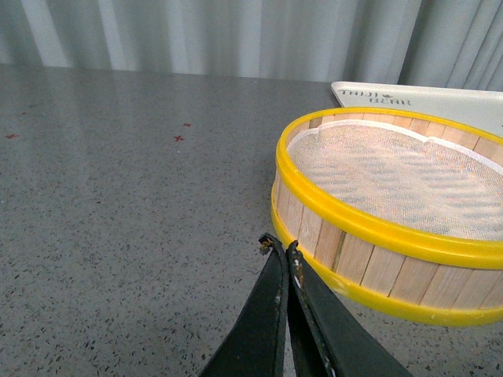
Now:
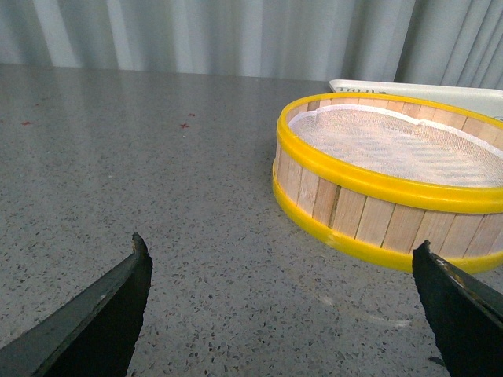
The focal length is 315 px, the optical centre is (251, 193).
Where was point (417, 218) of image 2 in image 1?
[430, 271]
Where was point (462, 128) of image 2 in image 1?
[474, 148]
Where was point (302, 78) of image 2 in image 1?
[302, 79]
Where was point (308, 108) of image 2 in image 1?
[310, 126]
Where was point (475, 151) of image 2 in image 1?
[487, 175]
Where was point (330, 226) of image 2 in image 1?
[333, 270]
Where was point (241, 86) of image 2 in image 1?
[239, 88]
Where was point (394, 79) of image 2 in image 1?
[398, 79]
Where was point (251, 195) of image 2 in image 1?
[248, 224]
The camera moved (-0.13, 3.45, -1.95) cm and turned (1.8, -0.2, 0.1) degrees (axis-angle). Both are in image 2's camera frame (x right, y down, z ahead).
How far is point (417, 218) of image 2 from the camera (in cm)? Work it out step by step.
Same point in image 1: (430, 271)
Lens distortion: small
Corrected for the turn = (430, 271) rotated by (-1.8, 0.2, -0.1) degrees = (433, 281)
Shift in y = 281 - 218 = 63 px
Pixels from centre = 281 - 193 = 88 px
Depth = (focal length * move down - pixels from centre * move ahead) / shift = (315 * 3.45 - 88 * (-1.95)) / 63 = (1086.75 - (-171.6)) / 63 = 1258.35 / 63 = 20.0 cm
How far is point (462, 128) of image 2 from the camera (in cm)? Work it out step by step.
Same point in image 1: (474, 148)
Lens distortion: small
Corrected for the turn = (474, 148) rotated by (-1.8, 0.2, -0.1) degrees = (475, 158)
Shift in y = 158 - 128 = 30 px
Pixels from centre = 158 - 193 = -35 px
Depth = (focal length * move down - pixels from centre * move ahead) / shift = (315 * 3.45 - (-35) * (-1.95)) / 30 = (1086.75 - 68.25) / 30 = 1018.5 / 30 = 34.0 cm
